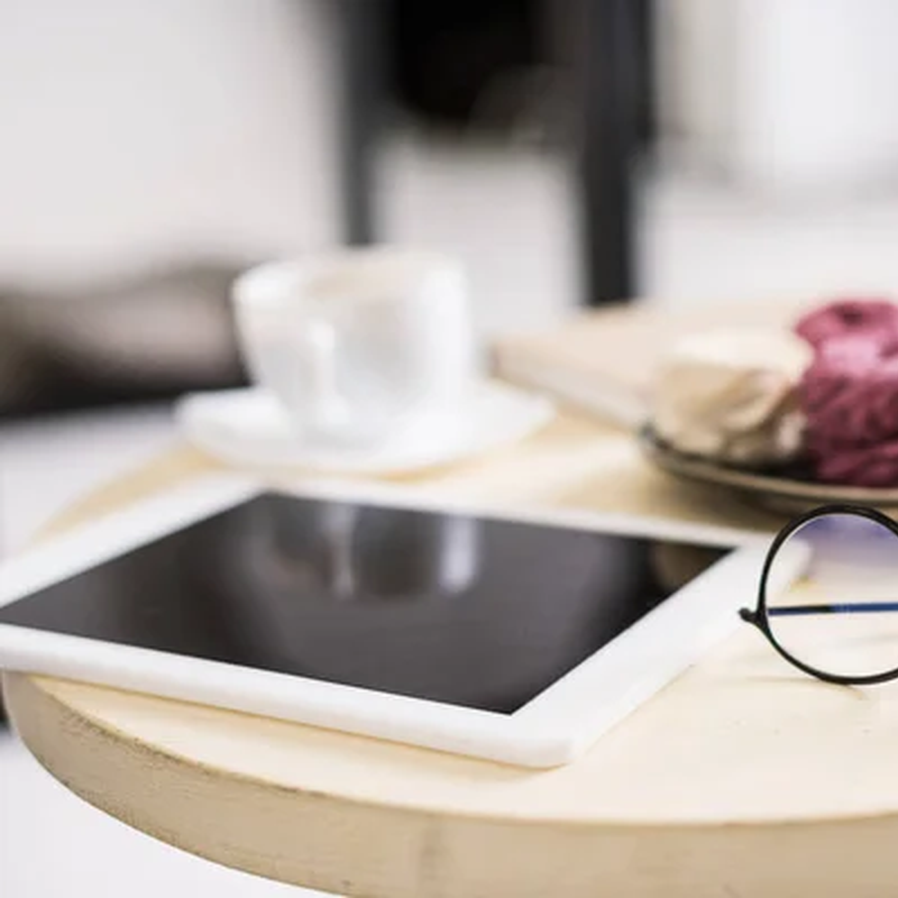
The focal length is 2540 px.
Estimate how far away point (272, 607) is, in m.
0.752
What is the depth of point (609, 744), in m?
0.670
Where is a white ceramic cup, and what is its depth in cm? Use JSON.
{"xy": [358, 340], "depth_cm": 90.0}
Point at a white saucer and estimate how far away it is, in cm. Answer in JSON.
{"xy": [405, 452], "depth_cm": 90.5}
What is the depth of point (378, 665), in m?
0.705
